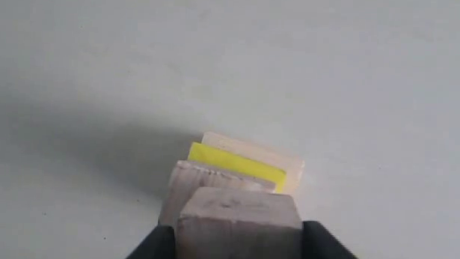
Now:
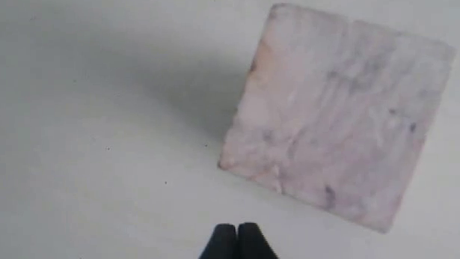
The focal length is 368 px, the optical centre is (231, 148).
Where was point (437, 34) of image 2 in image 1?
[309, 94]
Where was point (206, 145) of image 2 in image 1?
[136, 202]
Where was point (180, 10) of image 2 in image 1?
[97, 84]
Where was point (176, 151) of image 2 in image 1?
[110, 210]
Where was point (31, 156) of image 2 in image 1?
out of view
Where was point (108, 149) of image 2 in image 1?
[44, 216]
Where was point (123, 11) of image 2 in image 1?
[41, 87]
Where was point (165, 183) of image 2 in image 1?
[103, 240]
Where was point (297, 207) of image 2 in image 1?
hidden
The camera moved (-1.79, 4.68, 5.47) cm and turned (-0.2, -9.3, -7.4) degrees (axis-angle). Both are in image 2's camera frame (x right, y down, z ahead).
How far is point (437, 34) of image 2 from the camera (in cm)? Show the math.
In image 1: (309, 94)
Lens distortion: small
Without the rotation = (309, 94) rotated by (0.2, 9.3, 7.4) degrees = (381, 105)
Disparity in y = 105 - 34 = 71 px
Pixels from centre = 105 - 148 = -43 px
Depth = (focal length × move down - pixels from centre × move ahead) / disparity = (368 × 4.68 - (-43) × 5.47) / 71 = (1722.24 - (-235.21)) / 71 = 1957.45 / 71 = 27.6 cm
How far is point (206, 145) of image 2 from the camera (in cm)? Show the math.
In image 1: (136, 202)
Lens distortion: small
Without the rotation = (136, 202) rotated by (0.2, 9.3, 7.4) degrees = (192, 191)
Disparity in y = 191 - 145 = 46 px
Pixels from centre = 191 - 148 = 43 px
Depth = (focal length × move down - pixels from centre × move ahead) / disparity = (368 × 4.68 - 43 × 5.47) / 46 = (1722.24 - 235.21) / 46 = 1487.03 / 46 = 32.3 cm
